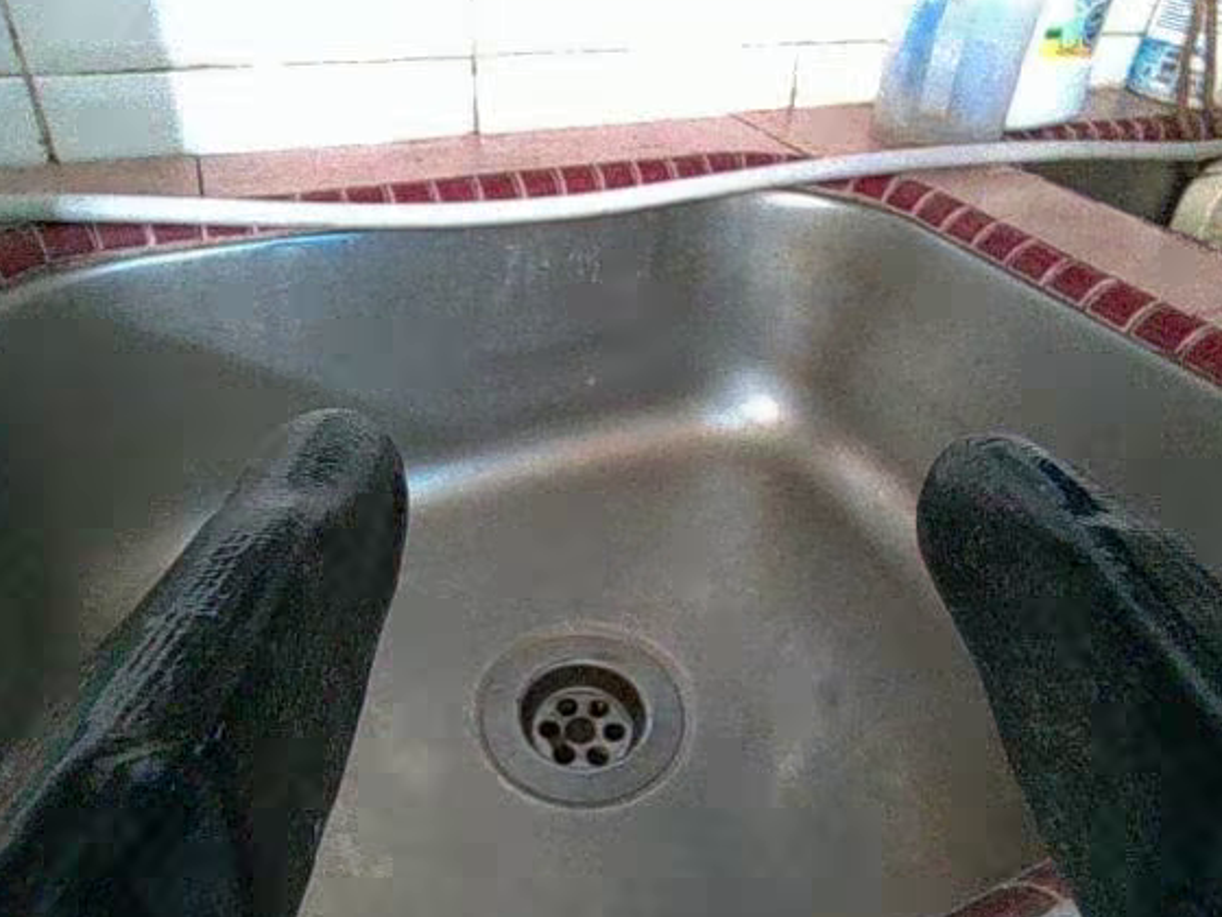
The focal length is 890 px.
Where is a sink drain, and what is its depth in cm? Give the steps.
Location: (581, 712)
Edge pixels: (481, 720), (681, 720)
Size in pixels = 681 - 481 = 200 px
Actual size ≈ 7.8 cm
Distance from the camera = focal length · actual size / size in pixels = 890 · 7.8 / 200 = 34.7 cm
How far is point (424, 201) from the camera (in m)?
0.361
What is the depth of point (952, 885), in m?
0.299
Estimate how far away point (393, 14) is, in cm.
39.1
